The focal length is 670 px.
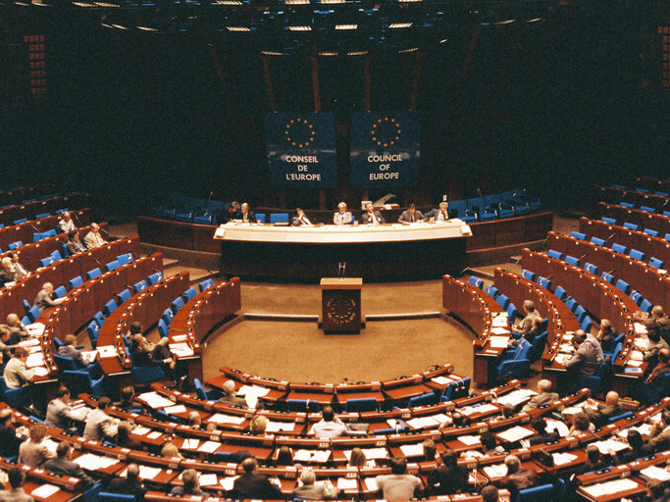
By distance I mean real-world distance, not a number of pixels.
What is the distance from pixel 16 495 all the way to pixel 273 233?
10503 millimetres

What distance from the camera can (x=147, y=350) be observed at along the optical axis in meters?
10.5

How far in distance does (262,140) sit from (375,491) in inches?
559

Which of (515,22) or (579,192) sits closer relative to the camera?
(515,22)

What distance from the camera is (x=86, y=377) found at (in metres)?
9.56

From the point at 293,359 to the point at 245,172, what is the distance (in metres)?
9.10

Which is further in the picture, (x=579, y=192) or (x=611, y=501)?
(x=579, y=192)

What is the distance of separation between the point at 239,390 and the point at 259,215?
867 cm

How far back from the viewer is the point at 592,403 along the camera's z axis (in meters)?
8.52

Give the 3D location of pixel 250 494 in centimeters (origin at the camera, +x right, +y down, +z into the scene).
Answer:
(-80, 230, 633)

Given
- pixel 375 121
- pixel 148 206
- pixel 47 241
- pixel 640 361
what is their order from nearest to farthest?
pixel 640 361 → pixel 47 241 → pixel 375 121 → pixel 148 206

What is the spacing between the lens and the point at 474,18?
14.7m

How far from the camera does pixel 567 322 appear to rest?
11.4m

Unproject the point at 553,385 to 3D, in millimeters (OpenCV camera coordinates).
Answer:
(3160, 1949, 9734)

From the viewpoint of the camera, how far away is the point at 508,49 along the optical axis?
18269 millimetres

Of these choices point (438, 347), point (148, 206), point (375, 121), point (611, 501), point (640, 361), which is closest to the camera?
point (611, 501)

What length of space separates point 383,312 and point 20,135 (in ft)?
46.9

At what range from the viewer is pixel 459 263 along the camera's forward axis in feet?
54.9

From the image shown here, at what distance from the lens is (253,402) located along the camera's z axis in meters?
9.09

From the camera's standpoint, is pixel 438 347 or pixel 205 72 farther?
pixel 205 72

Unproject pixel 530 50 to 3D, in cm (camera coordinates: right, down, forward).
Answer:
(573, -589, 1978)

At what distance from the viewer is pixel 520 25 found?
682 inches

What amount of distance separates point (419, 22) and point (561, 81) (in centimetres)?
954
